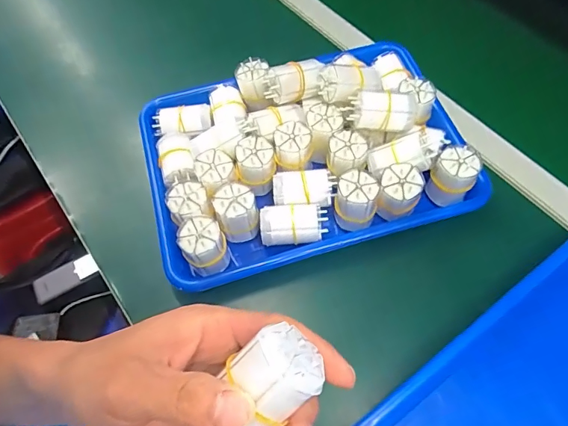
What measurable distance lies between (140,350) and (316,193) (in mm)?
260

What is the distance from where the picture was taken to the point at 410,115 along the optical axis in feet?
1.411

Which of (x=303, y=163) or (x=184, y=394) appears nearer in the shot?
(x=184, y=394)

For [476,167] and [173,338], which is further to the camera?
[476,167]

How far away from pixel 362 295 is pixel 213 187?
0.179 meters

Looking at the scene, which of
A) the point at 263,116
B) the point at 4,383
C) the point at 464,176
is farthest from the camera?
the point at 263,116

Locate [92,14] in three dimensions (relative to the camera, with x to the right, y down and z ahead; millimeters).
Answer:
(-461, -477, 1052)

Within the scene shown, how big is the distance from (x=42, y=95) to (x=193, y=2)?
1.176 ft

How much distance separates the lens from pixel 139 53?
3.755ft

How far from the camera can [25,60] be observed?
650 millimetres

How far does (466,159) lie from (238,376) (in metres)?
0.311

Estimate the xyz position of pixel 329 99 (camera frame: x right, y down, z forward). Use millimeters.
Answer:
(47, -118, 453)

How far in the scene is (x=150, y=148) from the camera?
488mm

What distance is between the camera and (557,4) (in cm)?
70.6

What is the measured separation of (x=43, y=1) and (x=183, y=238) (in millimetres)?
925

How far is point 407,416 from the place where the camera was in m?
0.364

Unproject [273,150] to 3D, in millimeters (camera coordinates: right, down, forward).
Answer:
(-10, -62, 435)

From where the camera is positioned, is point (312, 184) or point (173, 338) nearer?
point (173, 338)

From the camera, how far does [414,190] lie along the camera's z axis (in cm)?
40.1

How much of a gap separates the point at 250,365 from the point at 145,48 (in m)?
1.114

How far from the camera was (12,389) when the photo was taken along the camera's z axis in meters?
0.259

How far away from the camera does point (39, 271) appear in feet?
2.501

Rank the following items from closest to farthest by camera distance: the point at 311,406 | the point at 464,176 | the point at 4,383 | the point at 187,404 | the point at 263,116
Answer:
the point at 187,404 < the point at 311,406 < the point at 4,383 < the point at 464,176 < the point at 263,116
